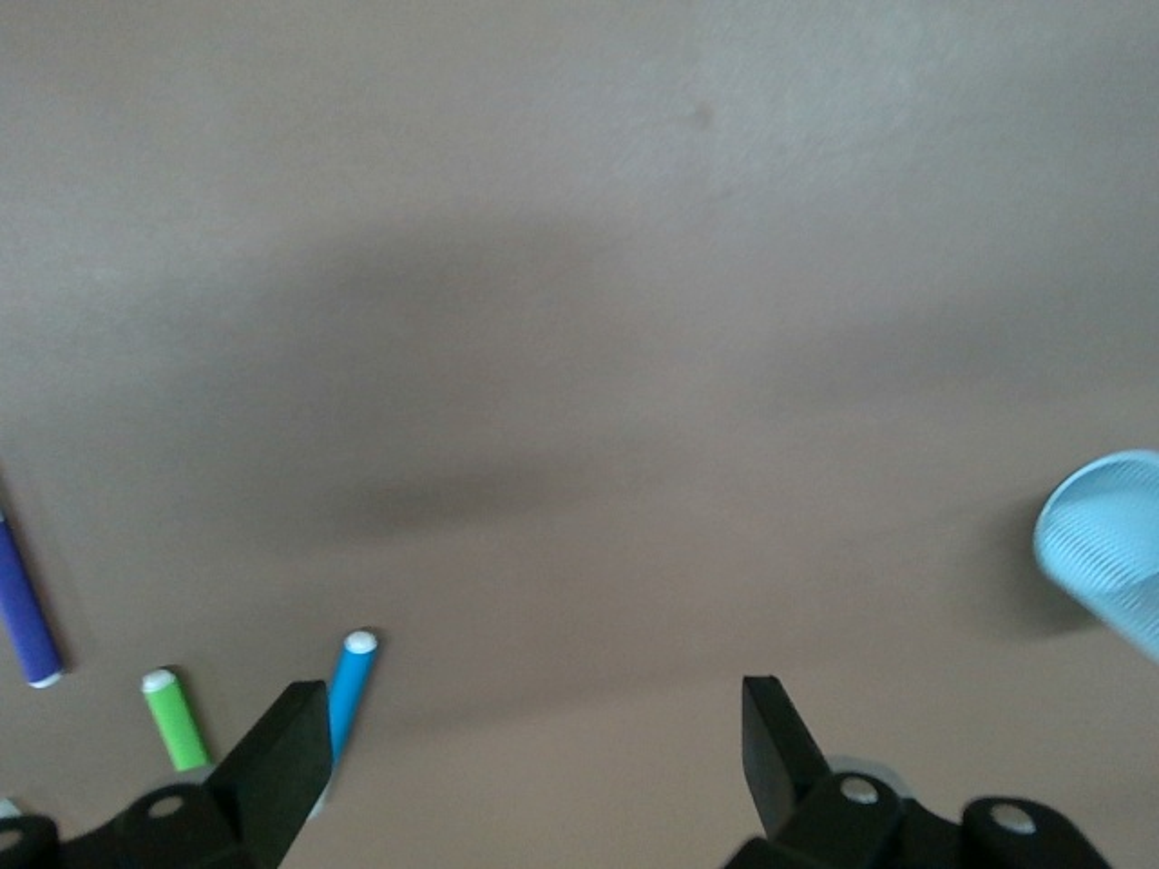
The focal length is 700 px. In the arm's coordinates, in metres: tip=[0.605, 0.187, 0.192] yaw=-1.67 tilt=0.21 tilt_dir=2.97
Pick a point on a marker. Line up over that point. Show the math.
Marker: pixel (163, 692)
Spot straight below the gripper: (563, 433)
Offset right in the image ≈ -0.223 m
Offset up in the image ≈ -0.144 m
Image right, in the arm's axes = (cos(yaw), sin(yaw)) = (cos(-1.67), sin(-1.67)) = (-0.099, -0.995)
Image up, in the arm's axes = (-sin(yaw), cos(yaw)) = (0.995, -0.099)
Move = offset right × image right + offset up × image up = -0.223 × (-0.099, -0.995) + (-0.144) × (0.995, -0.099) = (-0.121, 0.236) m
Goal = tip + move = (0.605, 0.187) + (-0.121, 0.236) = (0.484, 0.423) m
Length of the move = √((-0.121)² + 0.236²) = 0.265 m
Lined up before the move (within 0.02 m)? 0.265 ≥ 0.02, so no
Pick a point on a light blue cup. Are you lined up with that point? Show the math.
Light blue cup: pixel (1096, 533)
Spot straight below the gripper: (563, 433)
Offset right in the image ≈ 0.259 m
Offset up in the image ≈ -0.045 m
Image right, in the arm's axes = (cos(yaw), sin(yaw)) = (cos(-1.67), sin(-1.67)) = (-0.099, -0.995)
Image up, in the arm's axes = (-sin(yaw), cos(yaw)) = (0.995, -0.099)
Move = offset right × image right + offset up × image up = 0.259 × (-0.099, -0.995) + (-0.045) × (0.995, -0.099) = (-0.070, -0.253) m
Goal = tip + move = (0.605, 0.187) + (-0.070, -0.253) = (0.535, -0.066) m
Length of the move = √((-0.070)² + (-0.253)²) = 0.263 m
Lined up (within 0.02 m)? 0.263 ≥ 0.02, so no
